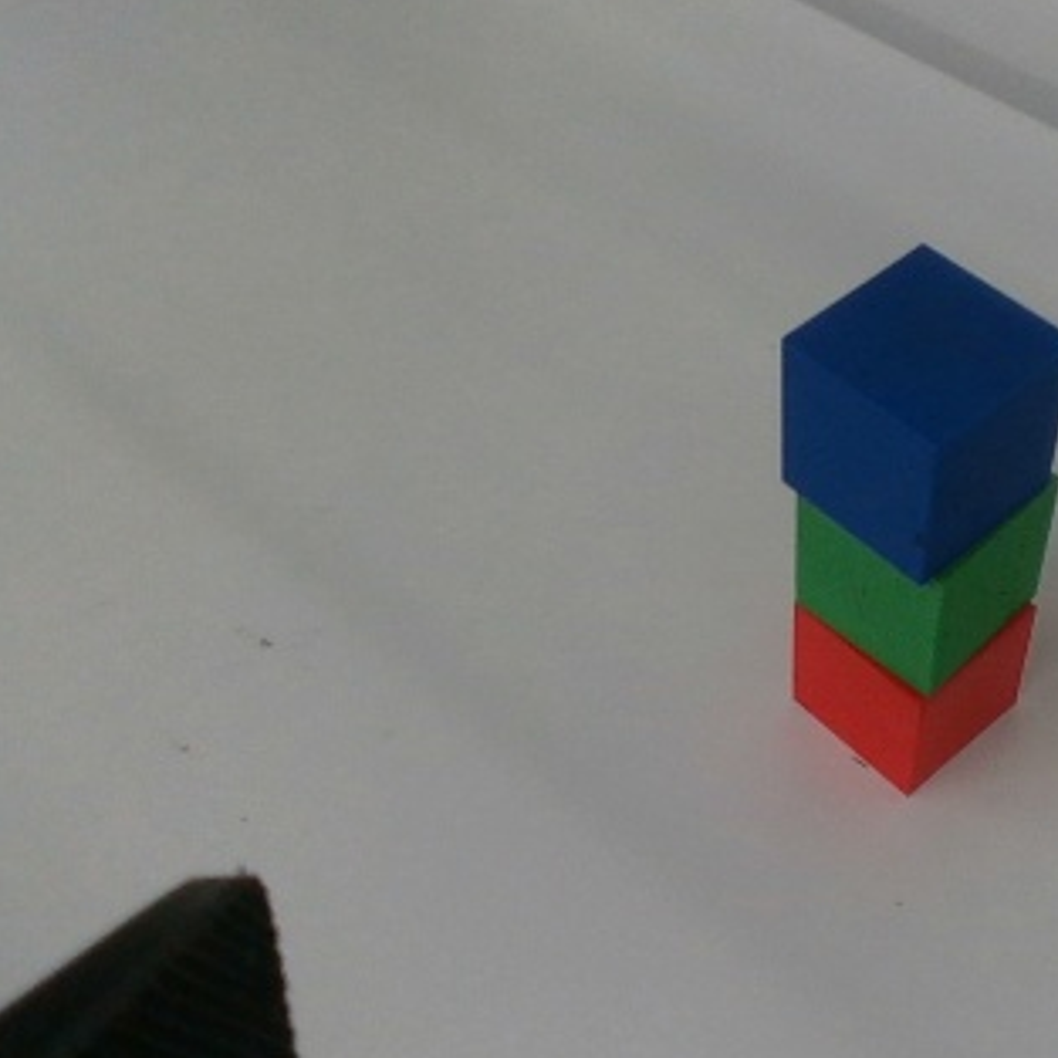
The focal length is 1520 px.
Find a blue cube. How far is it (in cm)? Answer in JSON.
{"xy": [927, 370], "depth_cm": 35.0}
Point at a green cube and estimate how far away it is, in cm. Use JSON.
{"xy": [921, 627], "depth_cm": 39.0}
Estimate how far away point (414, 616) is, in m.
0.483
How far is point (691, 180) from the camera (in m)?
0.613
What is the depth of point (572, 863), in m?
0.432
